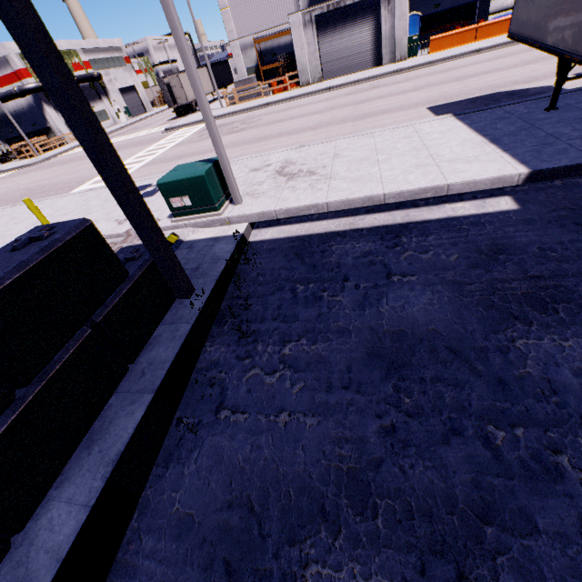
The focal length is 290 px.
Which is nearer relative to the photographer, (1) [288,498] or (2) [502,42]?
(1) [288,498]

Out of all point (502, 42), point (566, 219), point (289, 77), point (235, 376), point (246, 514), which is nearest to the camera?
point (246, 514)

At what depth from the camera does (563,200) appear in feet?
18.0

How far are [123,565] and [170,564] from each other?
55 centimetres

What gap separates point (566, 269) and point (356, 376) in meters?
3.61

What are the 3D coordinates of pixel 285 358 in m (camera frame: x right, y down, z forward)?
(-0.09, 1.04, 4.46)

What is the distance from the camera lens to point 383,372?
3.92m

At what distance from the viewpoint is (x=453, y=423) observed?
10.8 feet

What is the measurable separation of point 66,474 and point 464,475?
4.29m

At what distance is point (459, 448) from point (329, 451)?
54.9 inches

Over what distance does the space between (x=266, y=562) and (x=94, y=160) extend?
5.06 m

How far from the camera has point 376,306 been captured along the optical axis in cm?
475

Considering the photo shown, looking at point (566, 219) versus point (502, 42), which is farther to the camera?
point (502, 42)

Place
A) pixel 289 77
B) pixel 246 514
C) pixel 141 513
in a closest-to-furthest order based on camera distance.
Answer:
pixel 246 514, pixel 141 513, pixel 289 77

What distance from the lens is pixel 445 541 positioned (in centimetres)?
264

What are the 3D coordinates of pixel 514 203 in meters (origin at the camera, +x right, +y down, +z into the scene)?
(4.44, -1.74, 5.79)

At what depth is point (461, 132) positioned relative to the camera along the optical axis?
8039 millimetres

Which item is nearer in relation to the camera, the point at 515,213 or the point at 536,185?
the point at 515,213

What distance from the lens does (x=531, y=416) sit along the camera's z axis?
3158 millimetres

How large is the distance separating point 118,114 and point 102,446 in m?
62.0

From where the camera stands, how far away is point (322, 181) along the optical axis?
7.62 meters

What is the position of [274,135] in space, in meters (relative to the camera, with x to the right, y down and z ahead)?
(-0.84, -7.75, 14.55)

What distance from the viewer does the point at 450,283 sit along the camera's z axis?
4734mm
